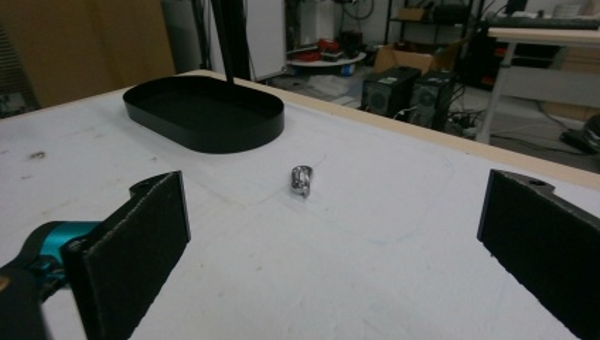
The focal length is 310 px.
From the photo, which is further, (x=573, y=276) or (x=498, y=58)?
(x=498, y=58)

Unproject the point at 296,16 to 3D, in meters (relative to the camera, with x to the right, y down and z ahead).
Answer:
(-0.035, -1.554, 3.114)

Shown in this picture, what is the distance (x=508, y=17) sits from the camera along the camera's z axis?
1234mm

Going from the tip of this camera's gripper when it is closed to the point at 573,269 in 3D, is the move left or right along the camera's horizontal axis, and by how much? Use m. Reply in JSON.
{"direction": "right", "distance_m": 0.050}

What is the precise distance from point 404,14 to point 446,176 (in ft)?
9.932

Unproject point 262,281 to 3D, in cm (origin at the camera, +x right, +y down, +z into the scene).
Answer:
(-2.7, 8.1, 22.2)

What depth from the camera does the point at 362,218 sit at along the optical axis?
0.276 meters

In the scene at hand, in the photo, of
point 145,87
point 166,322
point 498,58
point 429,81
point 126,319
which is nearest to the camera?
point 126,319

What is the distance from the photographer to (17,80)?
7.312 ft

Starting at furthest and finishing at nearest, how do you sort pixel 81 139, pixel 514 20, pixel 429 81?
1. pixel 429 81
2. pixel 514 20
3. pixel 81 139

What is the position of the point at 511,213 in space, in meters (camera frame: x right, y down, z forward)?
(0.058, 0.012, 0.084)

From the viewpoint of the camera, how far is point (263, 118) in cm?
47.1

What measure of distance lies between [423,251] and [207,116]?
37.1cm

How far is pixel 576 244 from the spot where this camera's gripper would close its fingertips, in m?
0.070

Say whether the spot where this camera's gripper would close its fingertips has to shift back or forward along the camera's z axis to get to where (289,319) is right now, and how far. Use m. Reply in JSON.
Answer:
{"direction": "forward", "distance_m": 0.085}

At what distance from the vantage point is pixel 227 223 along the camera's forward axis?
27.6cm

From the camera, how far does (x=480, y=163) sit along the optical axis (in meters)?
0.349

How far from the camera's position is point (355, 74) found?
305.2cm

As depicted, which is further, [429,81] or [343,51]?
[343,51]

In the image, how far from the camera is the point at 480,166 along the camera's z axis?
1.126 ft

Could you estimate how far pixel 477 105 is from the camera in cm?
224.4

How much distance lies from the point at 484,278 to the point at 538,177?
0.197 metres

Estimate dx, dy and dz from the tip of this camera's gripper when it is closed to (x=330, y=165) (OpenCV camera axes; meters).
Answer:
(0.026, -0.012, 0.243)

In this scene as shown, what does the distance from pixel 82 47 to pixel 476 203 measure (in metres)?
2.078

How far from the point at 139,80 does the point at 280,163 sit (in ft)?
6.419

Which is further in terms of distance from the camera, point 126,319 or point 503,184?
point 503,184

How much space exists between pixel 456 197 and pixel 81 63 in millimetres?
2074
